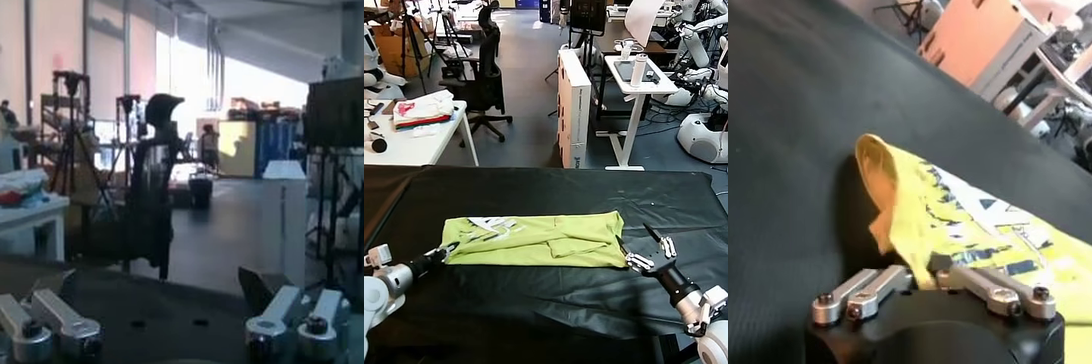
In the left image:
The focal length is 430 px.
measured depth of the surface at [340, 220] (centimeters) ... 364.7
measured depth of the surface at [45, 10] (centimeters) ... 511.9
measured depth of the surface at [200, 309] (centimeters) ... 57.0
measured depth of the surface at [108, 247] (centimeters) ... 205.8
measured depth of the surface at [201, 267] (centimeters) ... 313.0
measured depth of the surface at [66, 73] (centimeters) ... 287.0
